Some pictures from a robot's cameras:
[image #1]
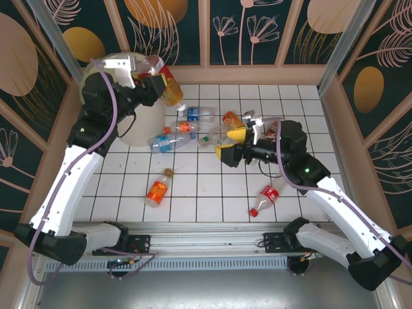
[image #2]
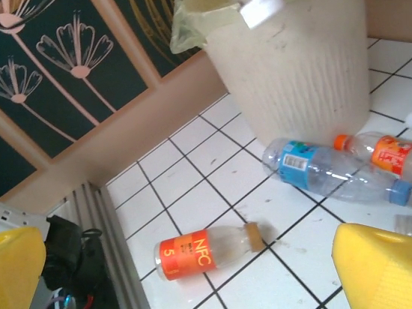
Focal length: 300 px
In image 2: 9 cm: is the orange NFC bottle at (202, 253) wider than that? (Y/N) N
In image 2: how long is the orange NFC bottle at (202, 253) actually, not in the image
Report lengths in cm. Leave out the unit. 15.8
